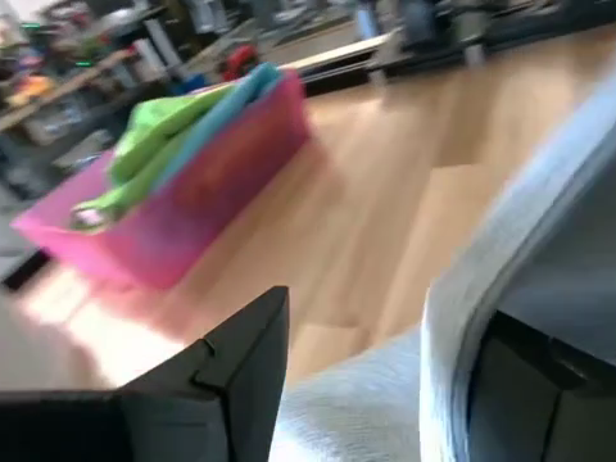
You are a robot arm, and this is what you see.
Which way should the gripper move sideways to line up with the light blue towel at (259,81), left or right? left
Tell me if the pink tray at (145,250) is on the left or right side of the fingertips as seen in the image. left
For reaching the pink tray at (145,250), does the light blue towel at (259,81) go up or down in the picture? down
